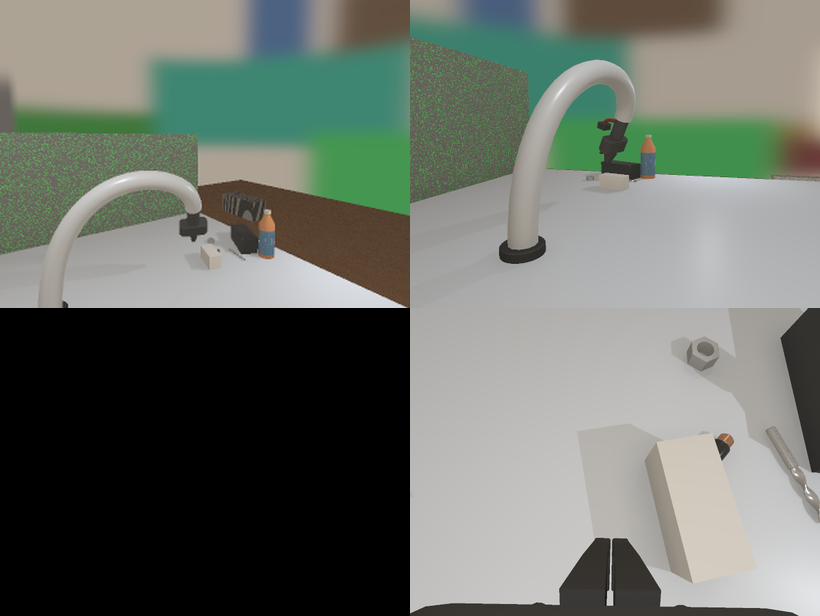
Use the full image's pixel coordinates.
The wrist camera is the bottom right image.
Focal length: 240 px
Quick one: the block at 697,510 or the nut at 705,349, which is farther out from the camera?
The nut.
Say which is nearer to the lens: the point at 680,403 or the point at 723,472.
The point at 723,472.
camera distance: the point at 734,543 less than the point at 575,313? Write 1 for yes and 0 for no.
1
quick check: the point at 671,464 or the point at 625,310 closer to cam?
The point at 671,464.
What distance separates the point at 732,367 from the camera?
0.293m.
What's the as-the-crow-flies distance from the block at 697,510 to the nut at 705,349?
0.210m.
